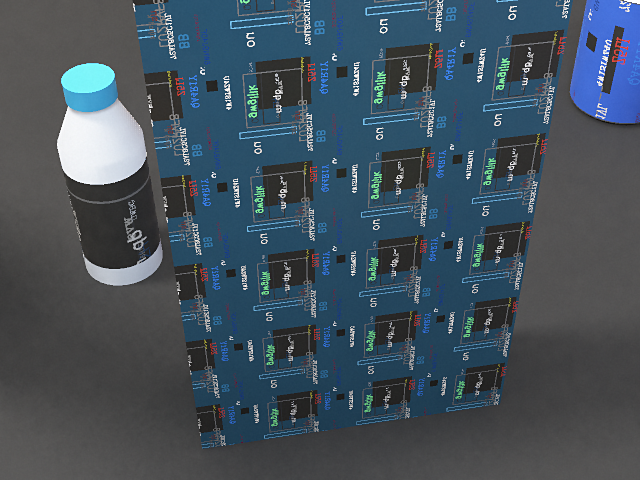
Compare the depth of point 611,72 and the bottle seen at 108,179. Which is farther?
Point 611,72
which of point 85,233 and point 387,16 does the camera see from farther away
Point 85,233
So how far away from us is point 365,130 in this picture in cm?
42.4 cm
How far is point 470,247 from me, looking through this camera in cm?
48.3 cm
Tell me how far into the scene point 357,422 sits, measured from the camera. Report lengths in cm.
56.3 cm
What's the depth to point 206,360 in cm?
50.5 cm
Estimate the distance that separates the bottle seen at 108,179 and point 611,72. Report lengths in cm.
38.0 cm
